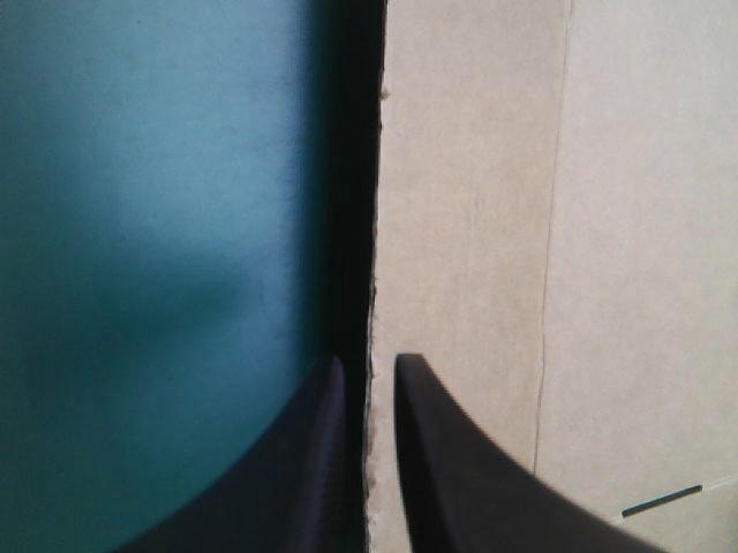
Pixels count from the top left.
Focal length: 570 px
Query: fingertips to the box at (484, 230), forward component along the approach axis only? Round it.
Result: 0.10 meters
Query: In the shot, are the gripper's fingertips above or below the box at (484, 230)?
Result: Below
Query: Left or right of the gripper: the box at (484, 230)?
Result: Right
